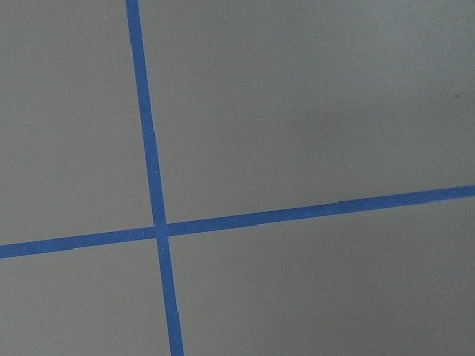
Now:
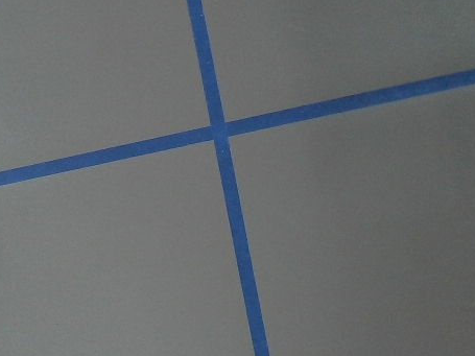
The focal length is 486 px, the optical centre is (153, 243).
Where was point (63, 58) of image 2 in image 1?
[28, 156]
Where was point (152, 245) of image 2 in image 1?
[97, 327]
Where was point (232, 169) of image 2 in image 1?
[170, 264]
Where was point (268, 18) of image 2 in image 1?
[207, 141]
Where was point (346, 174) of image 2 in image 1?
[264, 276]
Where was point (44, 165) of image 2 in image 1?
[3, 248]
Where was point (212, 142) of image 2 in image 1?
[154, 240]
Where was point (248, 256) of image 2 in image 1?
[180, 341]
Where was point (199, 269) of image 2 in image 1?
[137, 351]
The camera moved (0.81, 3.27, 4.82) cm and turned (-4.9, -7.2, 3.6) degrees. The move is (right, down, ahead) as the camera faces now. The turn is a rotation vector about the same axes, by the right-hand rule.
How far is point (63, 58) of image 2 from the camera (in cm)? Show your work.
In image 1: (28, 156)
Lens distortion: small
Corrected for the turn = (28, 156) rotated by (4.9, 7.2, -3.6) degrees = (83, 121)
Shift in y = 121 - 58 = 63 px
Pixels from centre = 121 - 243 = -122 px
Depth = (focal length * move down - pixels from centre * move ahead) / shift = (486 * 3.27 - (-122) * 4.82) / 63 = (1589.22 - (-588.04)) / 63 = 2177.26 / 63 = 34.6 cm
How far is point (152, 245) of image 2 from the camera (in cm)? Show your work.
In image 1: (97, 327)
Lens distortion: small
Corrected for the turn = (97, 327) rotated by (4.9, 7.2, -3.6) degrees = (163, 286)
Shift in y = 286 - 245 = 41 px
Pixels from centre = 286 - 243 = 43 px
Depth = (focal length * move down - pixels from centre * move ahead) / shift = (486 * 3.27 - 43 * 4.82) / 41 = (1589.22 - 207.26) / 41 = 1381.96 / 41 = 33.7 cm
